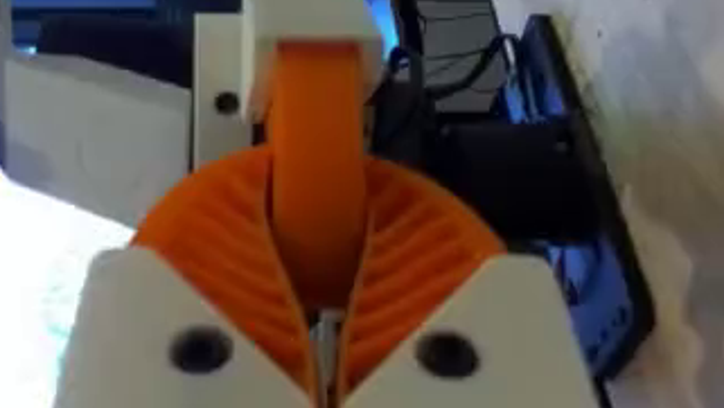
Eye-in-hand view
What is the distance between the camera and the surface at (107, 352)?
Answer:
11 cm, roughly.
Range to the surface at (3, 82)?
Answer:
The camera is 28 cm from the surface at (3, 82).
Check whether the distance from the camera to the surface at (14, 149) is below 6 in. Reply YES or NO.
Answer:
NO
